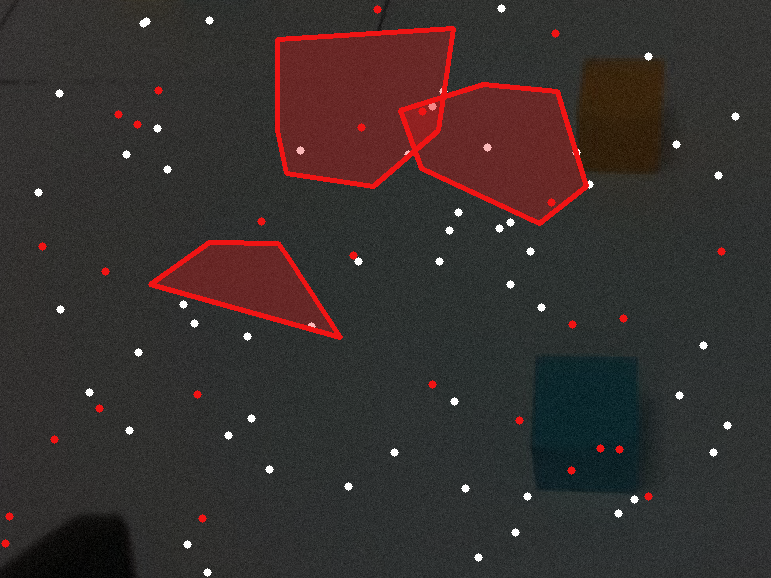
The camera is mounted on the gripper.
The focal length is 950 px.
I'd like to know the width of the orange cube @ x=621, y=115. about 4.1 cm
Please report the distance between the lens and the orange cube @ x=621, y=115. about 45.8 cm
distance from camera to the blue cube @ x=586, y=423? about 35.8 cm
